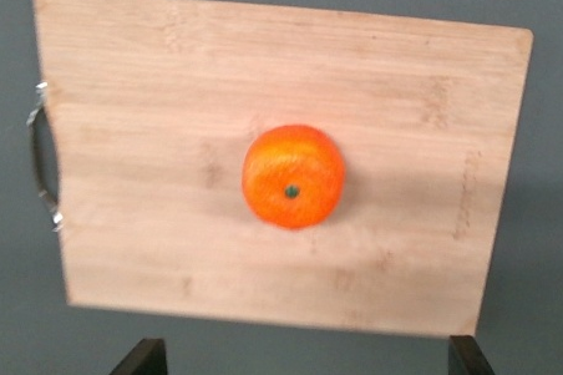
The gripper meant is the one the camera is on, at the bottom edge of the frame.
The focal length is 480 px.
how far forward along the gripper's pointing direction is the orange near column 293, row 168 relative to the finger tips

5.3 inches.

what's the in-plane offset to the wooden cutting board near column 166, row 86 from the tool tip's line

Left: 4.3 inches, then up: 4.6 inches.

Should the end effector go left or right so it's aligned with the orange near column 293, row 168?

Left.

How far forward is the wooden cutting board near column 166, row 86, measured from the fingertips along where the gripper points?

7.1 inches.

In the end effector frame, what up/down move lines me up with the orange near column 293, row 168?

Up: 2.4 inches.

